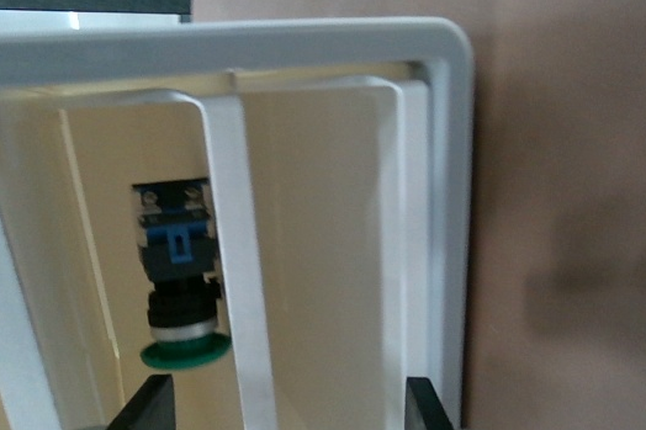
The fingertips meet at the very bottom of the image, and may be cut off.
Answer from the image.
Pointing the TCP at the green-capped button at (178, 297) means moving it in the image up.
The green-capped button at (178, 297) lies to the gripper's left.
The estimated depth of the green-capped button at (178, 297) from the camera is 7.7 in.
